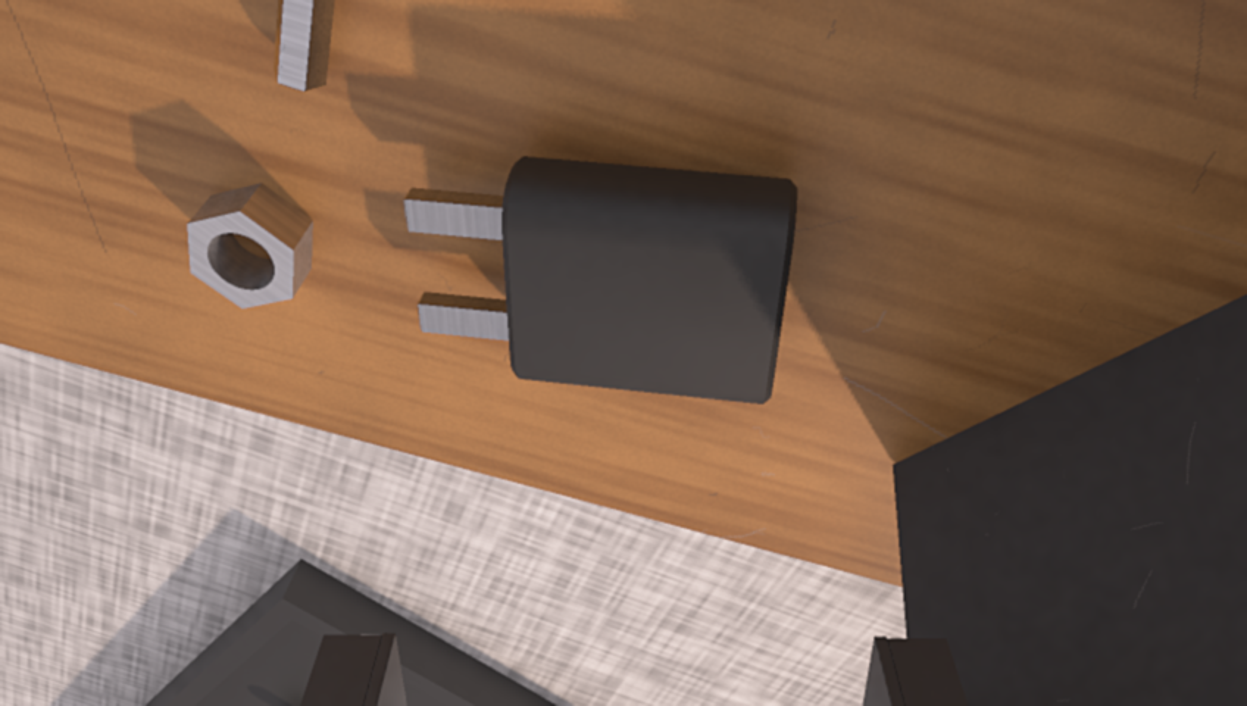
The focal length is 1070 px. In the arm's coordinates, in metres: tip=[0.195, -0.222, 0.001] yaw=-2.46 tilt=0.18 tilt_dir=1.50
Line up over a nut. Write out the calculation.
Nut: pixel (238, 262)
Spot straight below the gripper: (676, 395)
Error right in the picture ≈ -0.085 m
Error up in the picture ≈ 0.015 m
Picture right, in the arm's axes = (cos(yaw), sin(yaw)) = (cos(-2.46), sin(-2.46)) = (-0.777, -0.630)
Picture up, in the arm's axes = (-sin(yaw), cos(yaw)) = (0.630, -0.777)
Move = error right × picture right + error up × picture up = -0.085 × (-0.777, -0.630) + 0.015 × (0.630, -0.777) = (0.075, 0.042) m
New position = tip + move = (0.195, -0.222) + (0.075, 0.042) = (0.270, -0.180) m
Length of the move = √(0.075² + 0.042²) = 0.086 m
Lined up to begin with (within 0.02 m)? 0.086 ≥ 0.02, so no
